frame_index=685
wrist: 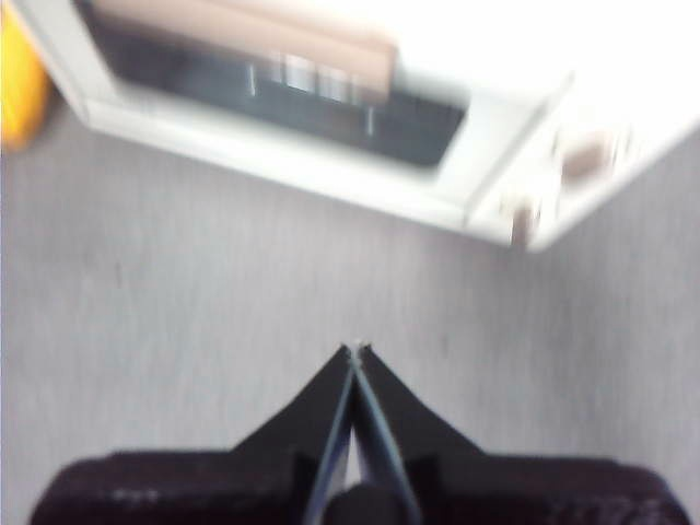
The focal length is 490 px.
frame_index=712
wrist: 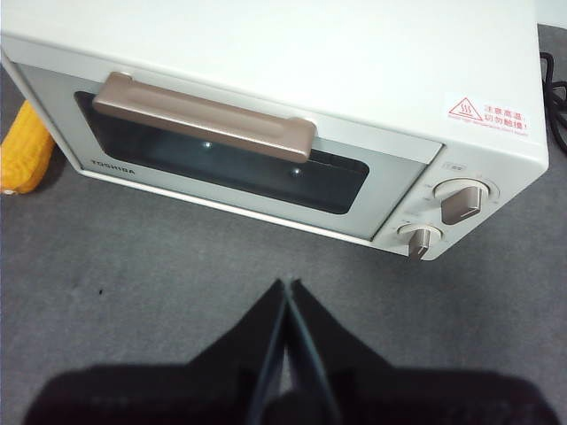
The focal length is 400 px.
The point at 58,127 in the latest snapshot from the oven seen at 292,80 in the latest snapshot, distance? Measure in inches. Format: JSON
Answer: {"result_in": 8.2}
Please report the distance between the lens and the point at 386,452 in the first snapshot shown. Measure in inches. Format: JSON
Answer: {"result_in": 3.3}
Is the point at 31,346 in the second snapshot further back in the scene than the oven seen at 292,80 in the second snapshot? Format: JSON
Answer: {"result": true}
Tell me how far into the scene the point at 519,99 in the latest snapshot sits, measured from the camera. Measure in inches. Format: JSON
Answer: {"result_in": 10.2}
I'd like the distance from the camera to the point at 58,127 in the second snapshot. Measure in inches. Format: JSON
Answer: {"result_in": 12.9}
